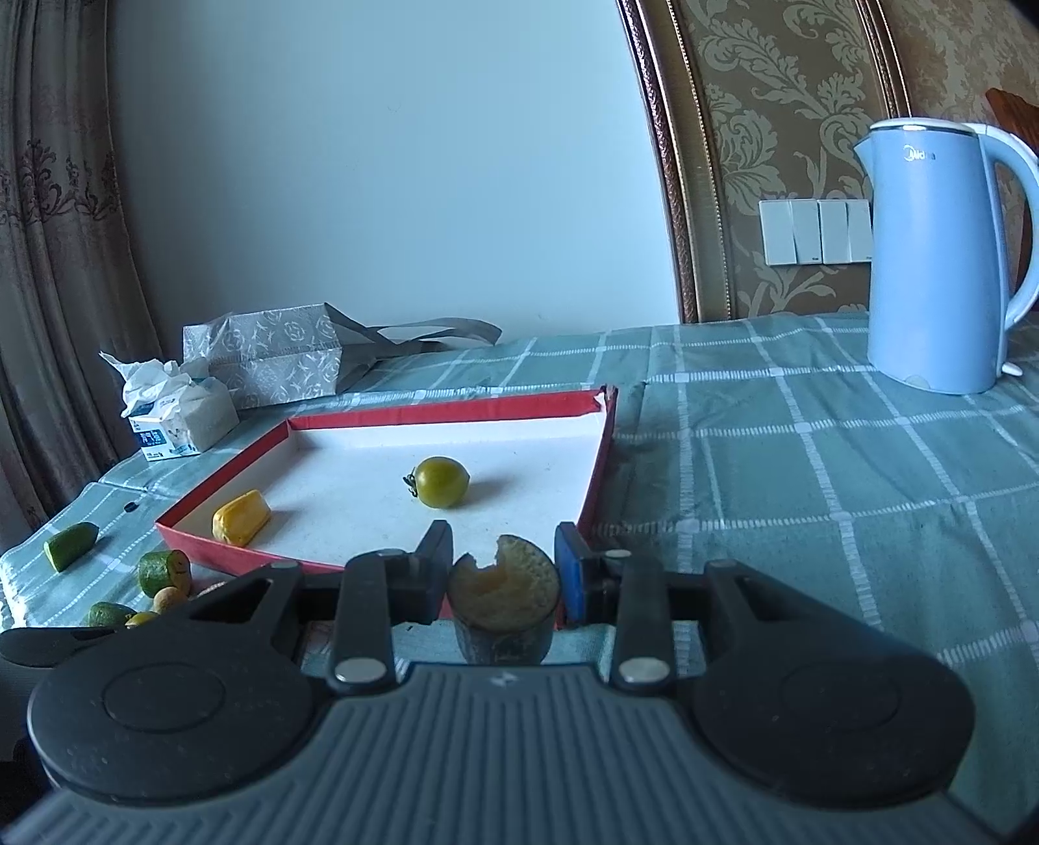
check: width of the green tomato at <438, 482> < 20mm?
No.
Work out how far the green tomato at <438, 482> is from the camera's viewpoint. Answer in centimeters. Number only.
30.2
